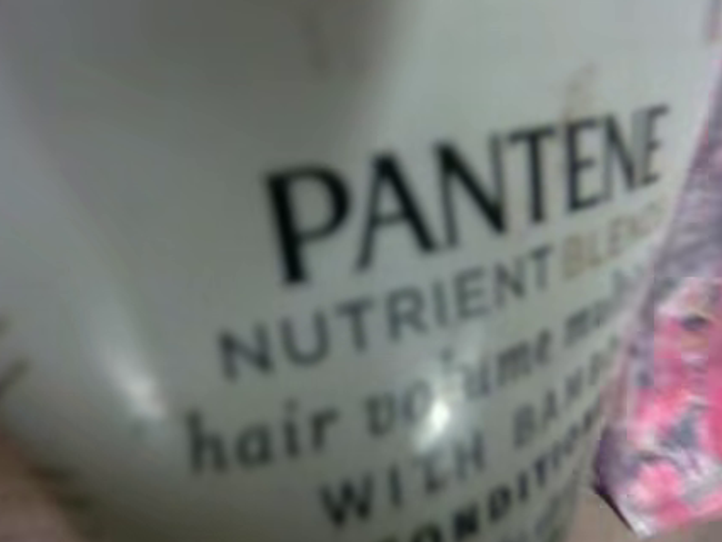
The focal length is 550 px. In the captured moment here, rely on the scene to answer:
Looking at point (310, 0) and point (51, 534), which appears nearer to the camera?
point (310, 0)

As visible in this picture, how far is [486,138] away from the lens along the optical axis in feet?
0.196

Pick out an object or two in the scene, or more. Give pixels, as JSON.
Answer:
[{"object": "bottle", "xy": [349, 257]}]

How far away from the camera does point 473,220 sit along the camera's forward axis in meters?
0.061

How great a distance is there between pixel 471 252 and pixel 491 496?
3.0cm

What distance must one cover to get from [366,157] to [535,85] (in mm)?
22

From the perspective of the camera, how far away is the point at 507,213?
0.062m

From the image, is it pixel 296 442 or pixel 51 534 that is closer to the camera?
pixel 296 442

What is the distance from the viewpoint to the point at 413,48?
2.22 inches

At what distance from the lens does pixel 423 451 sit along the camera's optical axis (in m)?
0.063

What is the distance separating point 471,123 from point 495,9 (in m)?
0.013

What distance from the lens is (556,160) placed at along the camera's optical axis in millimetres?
61

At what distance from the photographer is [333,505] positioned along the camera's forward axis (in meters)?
0.062

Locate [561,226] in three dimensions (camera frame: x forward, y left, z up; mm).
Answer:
(62, -23, 5)

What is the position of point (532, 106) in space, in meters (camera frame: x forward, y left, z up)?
(0.061, -0.019, 0.019)

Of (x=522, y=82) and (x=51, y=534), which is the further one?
(x=51, y=534)

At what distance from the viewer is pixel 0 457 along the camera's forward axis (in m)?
0.155
